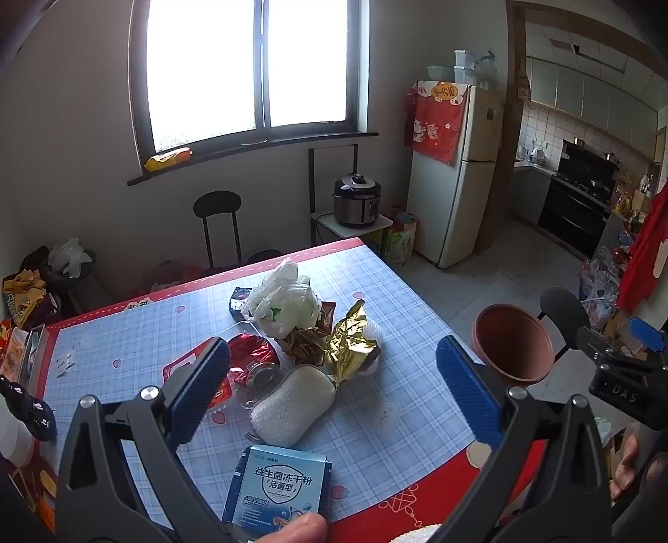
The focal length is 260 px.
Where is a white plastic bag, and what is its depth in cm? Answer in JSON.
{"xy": [282, 304], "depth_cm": 40.9}
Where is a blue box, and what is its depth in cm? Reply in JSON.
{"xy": [277, 485], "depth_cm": 25.2}
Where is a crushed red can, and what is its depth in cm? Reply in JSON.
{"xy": [254, 359], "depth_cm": 42.7}
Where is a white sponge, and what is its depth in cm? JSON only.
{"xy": [282, 417], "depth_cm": 34.4}
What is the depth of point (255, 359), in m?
0.426
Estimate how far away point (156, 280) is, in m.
1.215
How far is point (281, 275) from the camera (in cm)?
41.3
